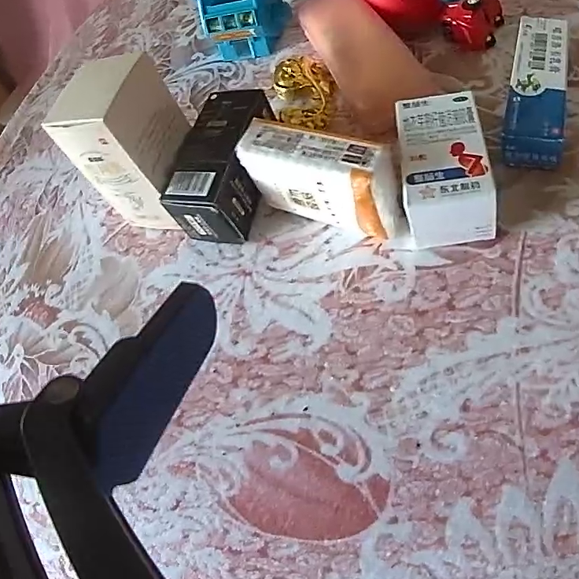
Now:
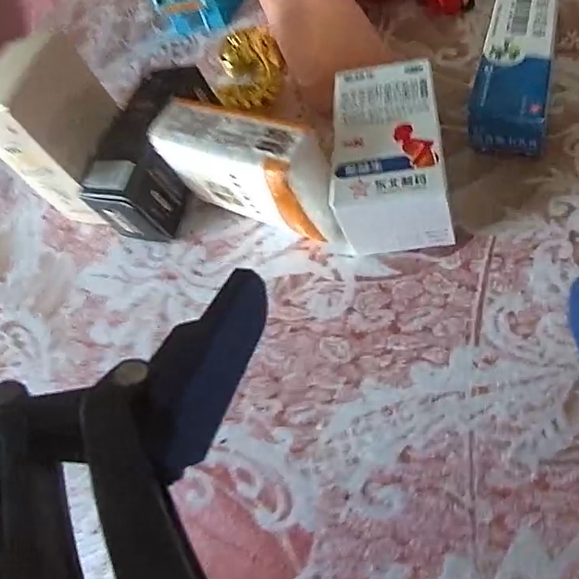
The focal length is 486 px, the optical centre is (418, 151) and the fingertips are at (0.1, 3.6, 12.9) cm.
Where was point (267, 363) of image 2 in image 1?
[342, 339]
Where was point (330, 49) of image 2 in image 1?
[383, 80]
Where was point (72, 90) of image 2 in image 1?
[158, 106]
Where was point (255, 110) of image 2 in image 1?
[319, 129]
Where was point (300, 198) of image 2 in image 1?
[376, 201]
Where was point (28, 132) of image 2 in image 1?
[120, 143]
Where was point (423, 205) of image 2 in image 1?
[476, 206]
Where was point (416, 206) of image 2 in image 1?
[471, 206]
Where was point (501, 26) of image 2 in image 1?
[523, 63]
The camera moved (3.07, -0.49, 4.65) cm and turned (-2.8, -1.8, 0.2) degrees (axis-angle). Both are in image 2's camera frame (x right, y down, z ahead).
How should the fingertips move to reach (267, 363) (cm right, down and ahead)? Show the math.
Same point in image 1: (342, 339)
Lens distortion: too large to triangulate
Depth: about 16.8 cm
Right of the camera: about -5.8 cm
Down from the camera: about 8.2 cm
From the fingertips = (right, down, depth) - fingertips = (-5.8, 8.2, 16.8) - (0.1, 3.6, 12.9) = (-5.9, 4.6, 3.9) cm
Would the fingertips close on that exact spot? no
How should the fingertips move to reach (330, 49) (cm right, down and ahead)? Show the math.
Same point in image 1: (383, 80)
Lens distortion: small
Corrected for the turn = (383, 80) rotated by (2.8, 1.8, -0.2) degrees = (398, 56)
Parallax in x = 398 - 330 = 68 px
Pixels from centre = 398 - 418 = -20 px
Depth = (focal length * move right - pixels from centre * move ahead) / parallax = (486 * 3.07 - (-20) * 4.65) / 68 = (1492.02 - (-93)) / 68 = 1585.02 / 68 = 23.3 cm
Right of the camera: about -4.3 cm
Down from the camera: about -5.0 cm
From the fingertips = (right, down, depth) - fingertips = (-4.3, -5.0, 23.3) - (0.1, 3.6, 12.9) = (-4.4, -8.6, 10.4) cm
Would the fingertips close on that exact spot? no
